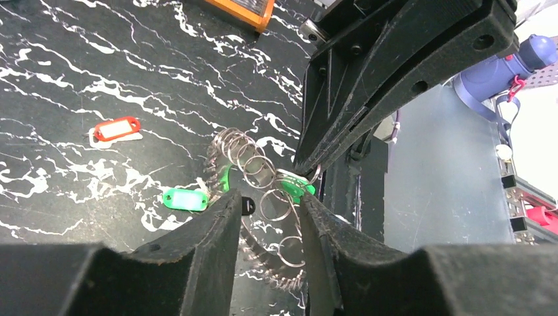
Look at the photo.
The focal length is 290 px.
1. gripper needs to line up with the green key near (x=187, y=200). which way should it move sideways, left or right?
left
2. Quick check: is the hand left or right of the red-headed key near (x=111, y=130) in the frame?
right
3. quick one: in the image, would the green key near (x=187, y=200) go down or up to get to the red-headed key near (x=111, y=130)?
up
